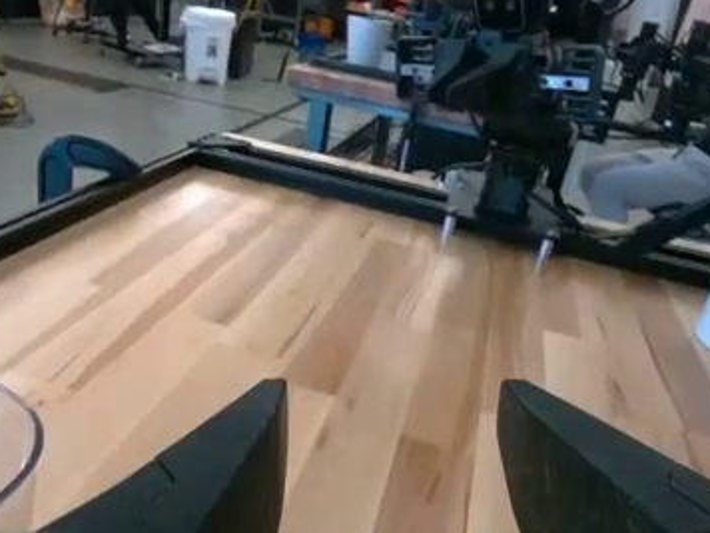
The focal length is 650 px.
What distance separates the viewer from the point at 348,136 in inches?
78.99

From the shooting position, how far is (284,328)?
1.521ft

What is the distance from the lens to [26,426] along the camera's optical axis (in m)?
0.325

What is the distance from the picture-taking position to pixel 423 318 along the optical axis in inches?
20.33

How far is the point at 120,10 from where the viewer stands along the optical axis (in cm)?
487.7

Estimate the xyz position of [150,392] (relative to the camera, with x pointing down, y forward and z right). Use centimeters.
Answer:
(7.3, 36.9, -11.9)

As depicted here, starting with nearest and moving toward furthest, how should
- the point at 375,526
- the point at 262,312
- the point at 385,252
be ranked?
the point at 375,526 → the point at 262,312 → the point at 385,252

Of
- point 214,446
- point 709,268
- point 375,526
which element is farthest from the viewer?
point 709,268

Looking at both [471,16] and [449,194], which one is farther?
[449,194]

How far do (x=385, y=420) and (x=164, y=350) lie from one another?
0.149 metres

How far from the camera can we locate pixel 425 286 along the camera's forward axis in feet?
1.890

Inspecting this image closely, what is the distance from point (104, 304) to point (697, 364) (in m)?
0.464

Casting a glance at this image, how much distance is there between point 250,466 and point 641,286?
67.0cm

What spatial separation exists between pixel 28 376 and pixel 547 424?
0.349 metres

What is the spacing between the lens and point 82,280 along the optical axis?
476 mm

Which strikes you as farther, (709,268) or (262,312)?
(709,268)

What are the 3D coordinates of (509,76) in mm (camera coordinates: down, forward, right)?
(-151, 526, 123)

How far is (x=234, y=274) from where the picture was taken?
0.529m

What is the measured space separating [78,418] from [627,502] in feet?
1.072

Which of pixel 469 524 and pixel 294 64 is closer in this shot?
pixel 469 524

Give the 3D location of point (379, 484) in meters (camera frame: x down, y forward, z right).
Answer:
(0.114, 0.332, 0.013)

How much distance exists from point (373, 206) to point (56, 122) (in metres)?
3.397

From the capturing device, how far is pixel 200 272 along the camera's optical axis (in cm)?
52.2
